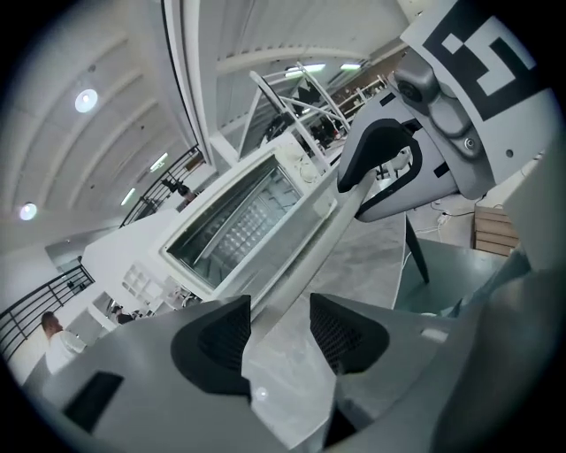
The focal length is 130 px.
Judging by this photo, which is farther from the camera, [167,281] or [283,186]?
[167,281]

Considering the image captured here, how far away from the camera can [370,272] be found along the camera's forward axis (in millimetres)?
204

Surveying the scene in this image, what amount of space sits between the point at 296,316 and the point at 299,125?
1.240 meters

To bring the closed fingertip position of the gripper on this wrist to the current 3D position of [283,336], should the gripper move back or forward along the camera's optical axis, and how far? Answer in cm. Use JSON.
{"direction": "forward", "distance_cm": 10.2}

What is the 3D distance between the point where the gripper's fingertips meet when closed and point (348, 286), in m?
0.159

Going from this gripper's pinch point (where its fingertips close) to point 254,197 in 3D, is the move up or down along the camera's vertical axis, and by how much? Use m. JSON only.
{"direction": "up", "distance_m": 0.130}

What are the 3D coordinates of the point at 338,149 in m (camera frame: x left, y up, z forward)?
(-0.580, 0.801, 1.198)

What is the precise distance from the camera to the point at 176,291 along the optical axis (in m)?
2.855

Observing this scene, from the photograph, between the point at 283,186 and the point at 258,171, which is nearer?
the point at 258,171

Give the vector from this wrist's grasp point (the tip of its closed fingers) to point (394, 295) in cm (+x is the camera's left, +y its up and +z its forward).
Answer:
(-15.9, -4.7, 3.9)

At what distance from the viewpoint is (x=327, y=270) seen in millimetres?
269

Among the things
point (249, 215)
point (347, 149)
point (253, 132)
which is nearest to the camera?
point (347, 149)

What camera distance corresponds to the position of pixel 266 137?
1.384 meters

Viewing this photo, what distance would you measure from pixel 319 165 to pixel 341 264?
4.017 ft

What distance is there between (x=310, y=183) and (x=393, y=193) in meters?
0.273

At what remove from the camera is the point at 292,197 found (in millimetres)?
408

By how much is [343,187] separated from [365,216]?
43mm

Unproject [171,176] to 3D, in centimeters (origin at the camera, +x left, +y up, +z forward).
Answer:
(414.1, 192.8, 397.8)

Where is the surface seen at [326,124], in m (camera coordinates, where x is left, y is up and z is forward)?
(-0.559, 1.288, 1.367)

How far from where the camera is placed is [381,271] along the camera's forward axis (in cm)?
19.0

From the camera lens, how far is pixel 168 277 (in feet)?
9.328

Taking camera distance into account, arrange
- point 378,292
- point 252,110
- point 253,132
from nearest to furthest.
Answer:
point 378,292, point 252,110, point 253,132

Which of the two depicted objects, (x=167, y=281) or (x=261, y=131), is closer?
(x=261, y=131)

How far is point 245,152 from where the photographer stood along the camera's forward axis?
2.353 m

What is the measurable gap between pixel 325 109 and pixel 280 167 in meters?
1.333

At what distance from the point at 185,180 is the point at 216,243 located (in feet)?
18.110

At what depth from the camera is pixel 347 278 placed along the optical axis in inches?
8.93
